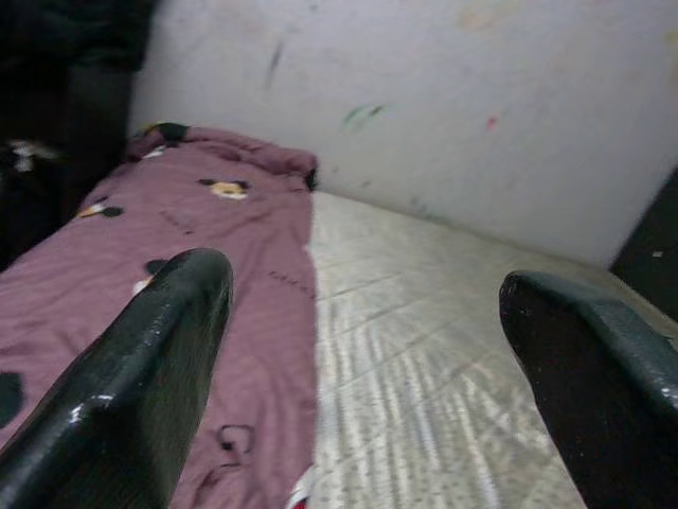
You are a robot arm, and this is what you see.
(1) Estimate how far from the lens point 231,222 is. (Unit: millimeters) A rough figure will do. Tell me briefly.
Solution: The range from the camera to point 231,222 is 983 millimetres.
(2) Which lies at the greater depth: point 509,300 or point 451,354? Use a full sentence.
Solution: Out of point 509,300 and point 451,354, the one further from the camera is point 451,354.
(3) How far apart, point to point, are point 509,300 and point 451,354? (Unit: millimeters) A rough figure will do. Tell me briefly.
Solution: From point 509,300 to point 451,354 it is 779 millimetres.
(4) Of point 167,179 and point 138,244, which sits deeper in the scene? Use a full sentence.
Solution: Between point 138,244 and point 167,179, the one that lies farther from the camera is point 167,179.
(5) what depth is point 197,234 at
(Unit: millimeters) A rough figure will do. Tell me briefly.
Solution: Point 197,234 sits 895 millimetres from the camera.
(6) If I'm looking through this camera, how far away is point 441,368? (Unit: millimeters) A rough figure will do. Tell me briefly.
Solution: Judging by eye, point 441,368 is 786 millimetres from the camera.
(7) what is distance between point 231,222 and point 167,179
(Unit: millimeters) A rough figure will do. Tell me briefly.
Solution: As the crow flies, point 231,222 to point 167,179 is 238 millimetres.
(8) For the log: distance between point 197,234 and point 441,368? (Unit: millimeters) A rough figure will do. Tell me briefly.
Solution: The 3D distance between point 197,234 and point 441,368 comes to 553 millimetres.
